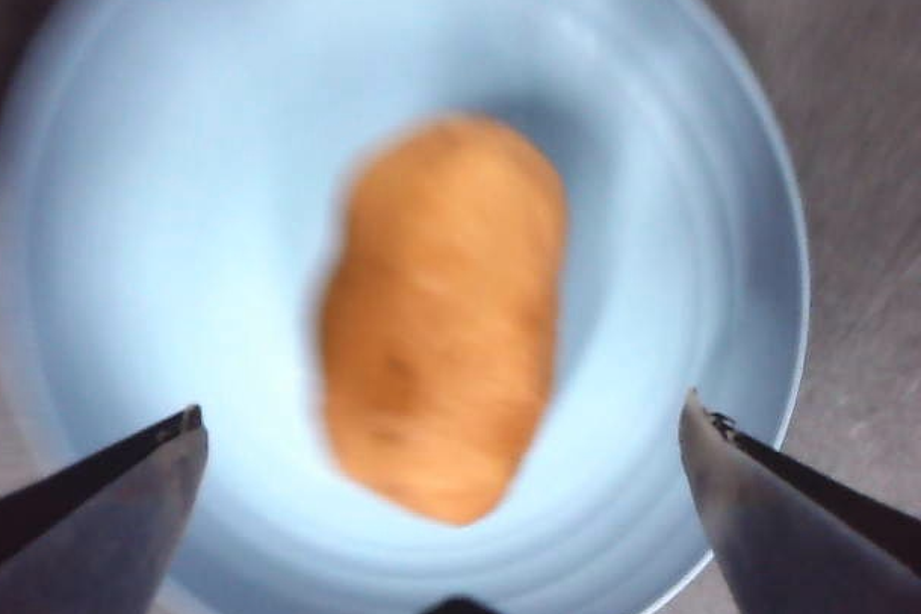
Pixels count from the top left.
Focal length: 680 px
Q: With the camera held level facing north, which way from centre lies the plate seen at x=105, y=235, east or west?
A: West
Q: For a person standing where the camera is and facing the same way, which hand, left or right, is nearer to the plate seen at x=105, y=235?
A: Left
